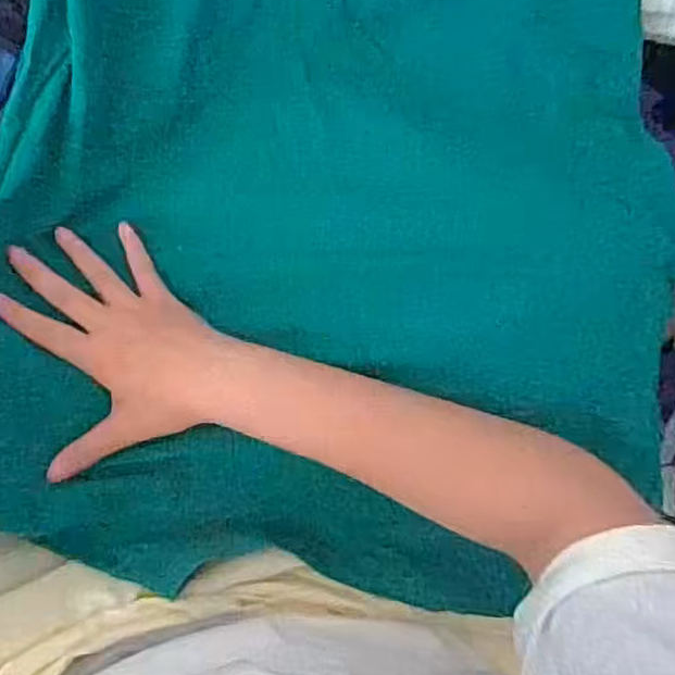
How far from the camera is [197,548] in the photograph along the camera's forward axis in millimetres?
443

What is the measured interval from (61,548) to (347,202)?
0.305 m

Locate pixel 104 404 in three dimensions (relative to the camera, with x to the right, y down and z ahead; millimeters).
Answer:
(-152, 43, 437)

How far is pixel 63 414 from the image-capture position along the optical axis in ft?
1.403

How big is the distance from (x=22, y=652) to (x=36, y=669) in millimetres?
15

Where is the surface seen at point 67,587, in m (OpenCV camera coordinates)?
(-0.168, 0.153, 0.426)

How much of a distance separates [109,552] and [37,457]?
0.243ft

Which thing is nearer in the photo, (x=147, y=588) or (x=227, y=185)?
(x=147, y=588)

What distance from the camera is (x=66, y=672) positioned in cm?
40.6

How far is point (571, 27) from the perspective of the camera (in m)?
0.481

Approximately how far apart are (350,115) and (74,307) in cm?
24.2

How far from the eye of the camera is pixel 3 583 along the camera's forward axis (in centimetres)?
41.3

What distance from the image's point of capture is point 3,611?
41.4cm

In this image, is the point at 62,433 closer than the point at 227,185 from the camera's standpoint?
Yes

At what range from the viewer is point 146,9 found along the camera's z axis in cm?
44.9

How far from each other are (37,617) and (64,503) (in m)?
0.069

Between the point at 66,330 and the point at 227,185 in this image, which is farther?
the point at 227,185

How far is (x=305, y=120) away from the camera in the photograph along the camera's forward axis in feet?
1.664

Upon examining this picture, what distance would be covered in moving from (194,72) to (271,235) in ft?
0.423

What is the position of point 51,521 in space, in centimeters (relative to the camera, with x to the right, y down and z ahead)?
(-17.8, 11.2, 42.1)

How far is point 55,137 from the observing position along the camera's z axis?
432mm
